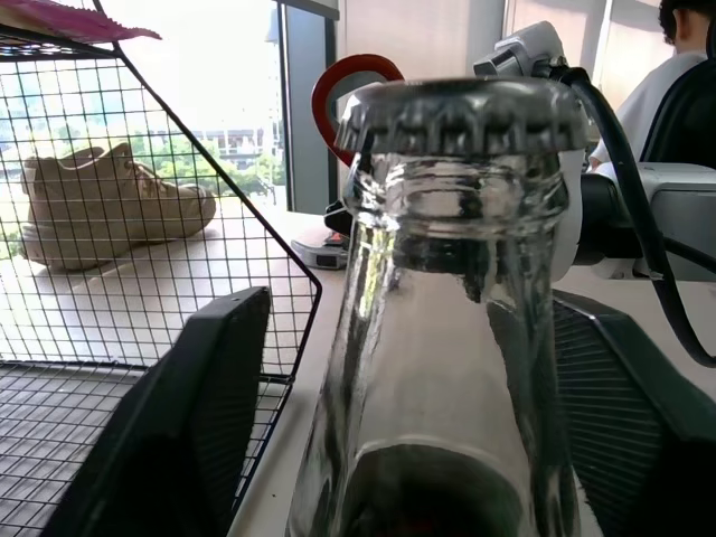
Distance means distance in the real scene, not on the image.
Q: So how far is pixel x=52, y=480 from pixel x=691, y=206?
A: Around 33 cm
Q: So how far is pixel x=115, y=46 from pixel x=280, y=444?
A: Around 22 cm
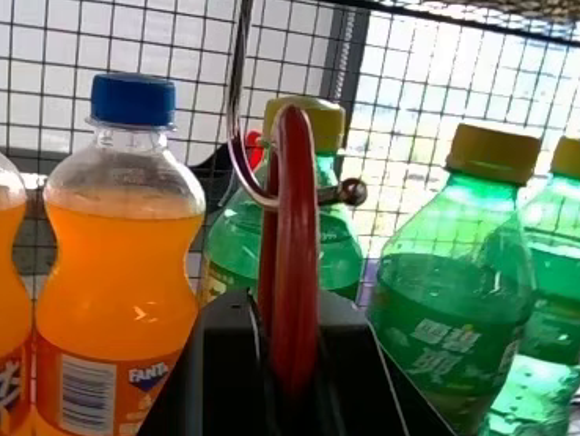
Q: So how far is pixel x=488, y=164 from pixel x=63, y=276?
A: Around 16 cm
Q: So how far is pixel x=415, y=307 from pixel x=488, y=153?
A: Around 6 cm
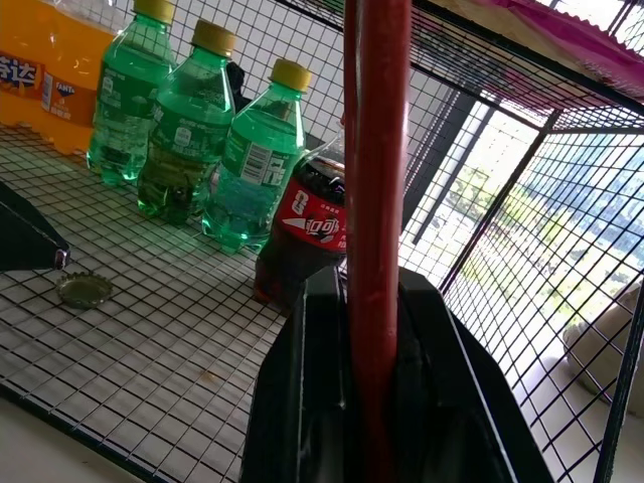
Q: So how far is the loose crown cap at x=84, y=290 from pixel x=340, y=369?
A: Around 22 cm
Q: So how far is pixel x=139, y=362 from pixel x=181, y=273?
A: Around 9 cm
